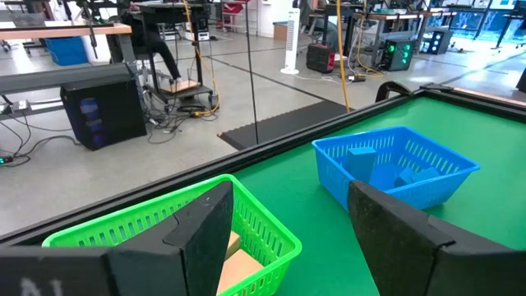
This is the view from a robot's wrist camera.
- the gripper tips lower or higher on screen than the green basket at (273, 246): higher
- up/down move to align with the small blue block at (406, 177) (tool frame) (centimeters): down: 8.0
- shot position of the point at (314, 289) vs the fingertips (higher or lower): lower
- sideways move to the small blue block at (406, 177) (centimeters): right: 15.5
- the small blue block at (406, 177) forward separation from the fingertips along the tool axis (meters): 0.185
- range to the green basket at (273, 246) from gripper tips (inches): 4.6
